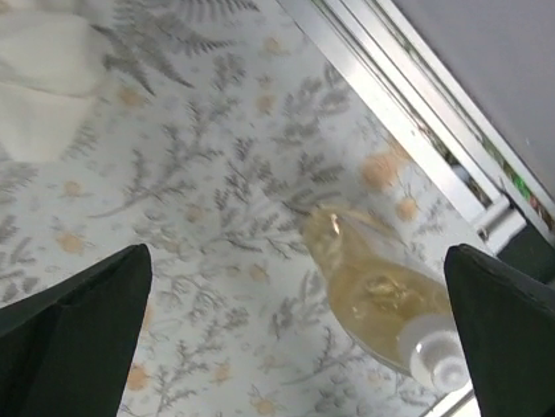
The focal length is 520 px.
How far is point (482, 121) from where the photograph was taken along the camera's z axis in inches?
17.47

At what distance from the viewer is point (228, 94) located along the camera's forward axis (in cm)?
37.4

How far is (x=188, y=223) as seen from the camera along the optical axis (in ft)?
1.290

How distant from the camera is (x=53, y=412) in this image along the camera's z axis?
96 mm

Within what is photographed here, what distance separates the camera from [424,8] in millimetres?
377

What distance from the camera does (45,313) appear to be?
0.097 metres

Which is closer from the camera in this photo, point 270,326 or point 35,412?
point 35,412

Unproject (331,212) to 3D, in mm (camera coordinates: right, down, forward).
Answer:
(41, 3, 391)

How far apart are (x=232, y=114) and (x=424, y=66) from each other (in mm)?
177

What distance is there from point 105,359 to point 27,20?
236 mm

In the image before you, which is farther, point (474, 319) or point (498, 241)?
point (498, 241)

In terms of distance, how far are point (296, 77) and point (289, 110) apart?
0.024 m

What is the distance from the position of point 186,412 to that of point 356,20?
33.8cm

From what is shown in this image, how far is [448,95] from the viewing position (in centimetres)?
44.3

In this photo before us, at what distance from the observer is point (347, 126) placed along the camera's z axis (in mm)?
385

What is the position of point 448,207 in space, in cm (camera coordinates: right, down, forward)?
(13.6, -0.1, 40.6)

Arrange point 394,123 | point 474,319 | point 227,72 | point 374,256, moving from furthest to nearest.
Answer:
point 394,123
point 227,72
point 374,256
point 474,319

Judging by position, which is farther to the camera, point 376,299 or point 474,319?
point 376,299

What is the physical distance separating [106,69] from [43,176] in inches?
3.54

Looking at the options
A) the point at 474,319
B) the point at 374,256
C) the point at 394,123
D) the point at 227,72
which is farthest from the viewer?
the point at 394,123

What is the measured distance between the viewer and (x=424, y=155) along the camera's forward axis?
412 mm

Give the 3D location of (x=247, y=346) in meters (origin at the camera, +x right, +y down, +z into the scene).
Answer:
(-0.024, 0.109, 0.419)

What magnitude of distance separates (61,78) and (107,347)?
0.238 m
